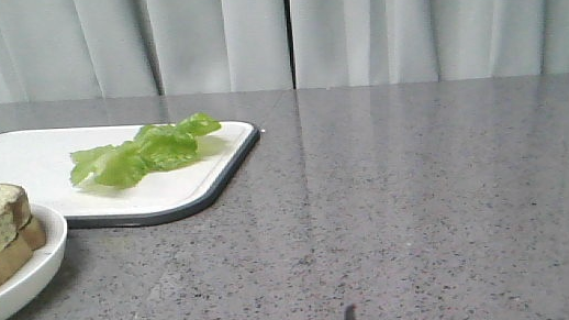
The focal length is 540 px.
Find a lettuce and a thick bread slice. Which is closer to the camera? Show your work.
Lettuce: pixel (160, 149), depth: about 47.6 cm
Thick bread slice: pixel (17, 254), depth: about 33.1 cm
Compare the depths: 33.1 < 47.6
Closer: thick bread slice
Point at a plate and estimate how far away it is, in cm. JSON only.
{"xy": [17, 293], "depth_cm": 28.2}
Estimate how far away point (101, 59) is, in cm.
76.0
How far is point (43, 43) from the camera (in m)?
0.757
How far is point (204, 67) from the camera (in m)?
0.768
